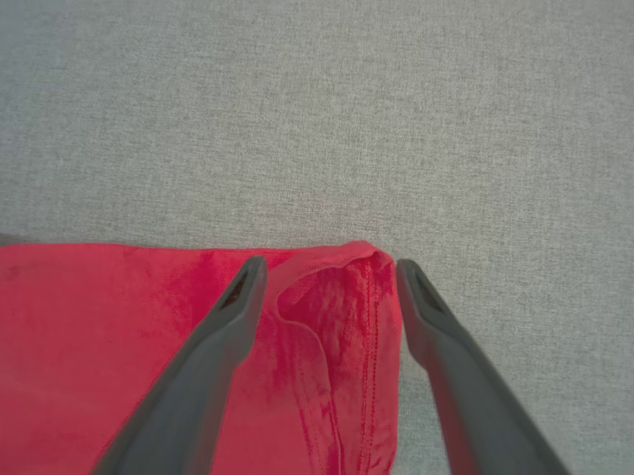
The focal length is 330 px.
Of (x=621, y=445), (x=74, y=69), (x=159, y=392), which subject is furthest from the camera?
(x=74, y=69)

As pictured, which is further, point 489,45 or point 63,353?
point 489,45

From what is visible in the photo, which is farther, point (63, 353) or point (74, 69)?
point (74, 69)

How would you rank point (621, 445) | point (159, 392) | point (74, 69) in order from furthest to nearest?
point (74, 69), point (621, 445), point (159, 392)

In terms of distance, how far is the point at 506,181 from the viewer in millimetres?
181

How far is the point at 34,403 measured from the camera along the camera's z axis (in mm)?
170

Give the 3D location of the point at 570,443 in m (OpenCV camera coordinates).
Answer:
(0.132, 0.108, 0.164)

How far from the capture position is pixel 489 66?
19.3 cm

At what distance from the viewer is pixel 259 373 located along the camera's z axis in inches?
6.60

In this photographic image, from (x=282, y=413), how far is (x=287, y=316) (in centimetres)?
5.0

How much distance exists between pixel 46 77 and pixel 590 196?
0.333m

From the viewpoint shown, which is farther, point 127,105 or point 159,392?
point 127,105

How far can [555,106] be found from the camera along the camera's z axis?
18.9 cm

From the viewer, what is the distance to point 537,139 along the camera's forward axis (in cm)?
18.5

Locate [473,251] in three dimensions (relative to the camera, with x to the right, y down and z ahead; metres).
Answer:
(0.084, 0.007, 0.175)

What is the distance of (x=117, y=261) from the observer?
17.4 centimetres

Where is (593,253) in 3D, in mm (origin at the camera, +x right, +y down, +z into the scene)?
(153, 9, 175)

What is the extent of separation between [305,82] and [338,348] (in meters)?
0.152

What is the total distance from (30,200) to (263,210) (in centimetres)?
13.6

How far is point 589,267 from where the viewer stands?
174mm

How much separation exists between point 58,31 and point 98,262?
0.159 m

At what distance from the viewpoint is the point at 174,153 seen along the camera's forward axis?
184 mm

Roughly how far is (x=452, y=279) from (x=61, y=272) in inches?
8.33
